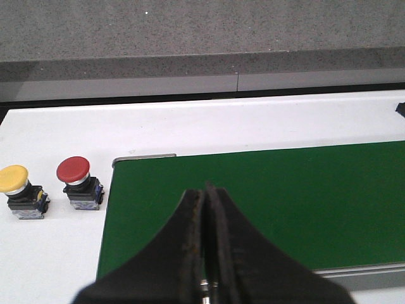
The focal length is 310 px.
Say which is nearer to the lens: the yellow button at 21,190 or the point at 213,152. Should be the yellow button at 21,190.
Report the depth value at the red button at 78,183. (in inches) 14.6 inches.
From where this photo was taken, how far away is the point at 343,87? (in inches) Around 22.6 inches.
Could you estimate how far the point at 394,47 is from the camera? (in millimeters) I'd say 497 millimeters.
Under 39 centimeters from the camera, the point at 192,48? No
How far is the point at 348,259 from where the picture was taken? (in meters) Approximately 0.295 meters.
